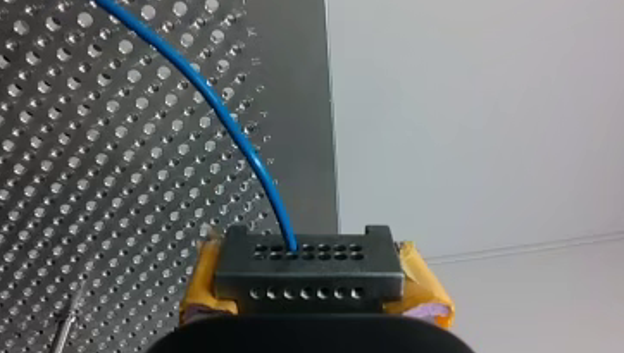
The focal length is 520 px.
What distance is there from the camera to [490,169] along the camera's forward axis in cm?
122.2

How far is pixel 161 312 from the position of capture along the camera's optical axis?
474 mm

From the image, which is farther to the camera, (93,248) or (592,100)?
(592,100)

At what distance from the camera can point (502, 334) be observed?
45.48 inches

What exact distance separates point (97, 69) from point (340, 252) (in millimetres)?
278

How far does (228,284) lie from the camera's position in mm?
121

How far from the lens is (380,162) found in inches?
45.26

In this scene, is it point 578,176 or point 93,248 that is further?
point 578,176

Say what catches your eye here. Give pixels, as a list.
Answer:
- blue cable (216, 102)

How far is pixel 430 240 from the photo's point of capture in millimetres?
1321

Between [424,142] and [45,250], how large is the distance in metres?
0.860

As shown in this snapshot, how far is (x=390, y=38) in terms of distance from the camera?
3.145ft

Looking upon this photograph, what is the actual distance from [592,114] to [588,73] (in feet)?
0.357

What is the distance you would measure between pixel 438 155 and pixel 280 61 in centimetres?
86.9

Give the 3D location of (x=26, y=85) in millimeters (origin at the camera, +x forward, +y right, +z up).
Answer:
(346, -191, 61)

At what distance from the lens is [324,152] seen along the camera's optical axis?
39.9cm

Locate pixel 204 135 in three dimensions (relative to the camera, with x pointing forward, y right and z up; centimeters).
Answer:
(38.0, -7.9, 3.0)

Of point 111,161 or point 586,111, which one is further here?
point 586,111
